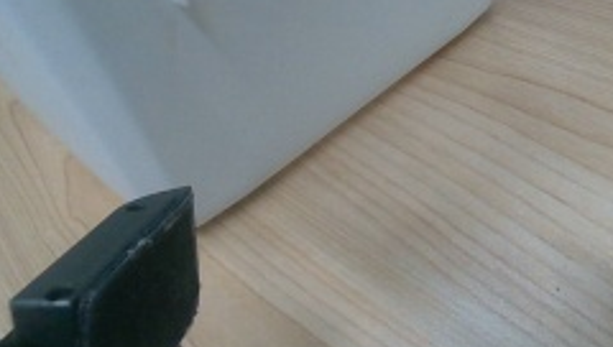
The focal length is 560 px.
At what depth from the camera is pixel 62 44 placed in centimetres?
11.8

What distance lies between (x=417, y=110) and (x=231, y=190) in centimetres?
6.9

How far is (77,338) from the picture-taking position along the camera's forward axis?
0.063 metres

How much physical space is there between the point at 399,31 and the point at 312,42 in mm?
39

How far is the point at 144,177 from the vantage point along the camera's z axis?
146 mm

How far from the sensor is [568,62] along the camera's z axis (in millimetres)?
189

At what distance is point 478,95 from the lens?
186 millimetres

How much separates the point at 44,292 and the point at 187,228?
0.031 metres

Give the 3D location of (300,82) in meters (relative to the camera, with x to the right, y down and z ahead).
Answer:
(-0.001, -0.026, 0.161)

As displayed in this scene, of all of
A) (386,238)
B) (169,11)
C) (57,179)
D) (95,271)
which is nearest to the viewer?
(95,271)

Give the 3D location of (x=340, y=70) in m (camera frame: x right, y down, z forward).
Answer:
(0.011, -0.031, 0.170)

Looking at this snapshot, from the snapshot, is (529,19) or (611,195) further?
(529,19)

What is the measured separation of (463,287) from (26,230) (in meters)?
0.140

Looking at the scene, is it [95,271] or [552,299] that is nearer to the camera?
[95,271]

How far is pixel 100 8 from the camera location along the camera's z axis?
0.116m

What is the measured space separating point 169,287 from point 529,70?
0.154 metres

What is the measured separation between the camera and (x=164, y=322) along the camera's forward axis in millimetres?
84

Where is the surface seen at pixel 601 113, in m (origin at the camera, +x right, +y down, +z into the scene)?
(0.093, -0.019, 0.168)

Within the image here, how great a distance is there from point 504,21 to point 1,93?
0.216 m

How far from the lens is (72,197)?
194 mm

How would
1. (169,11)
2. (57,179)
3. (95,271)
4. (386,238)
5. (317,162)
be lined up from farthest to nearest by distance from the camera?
(57,179), (317,162), (386,238), (169,11), (95,271)

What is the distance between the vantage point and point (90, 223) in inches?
7.19

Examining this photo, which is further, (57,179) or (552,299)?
(57,179)
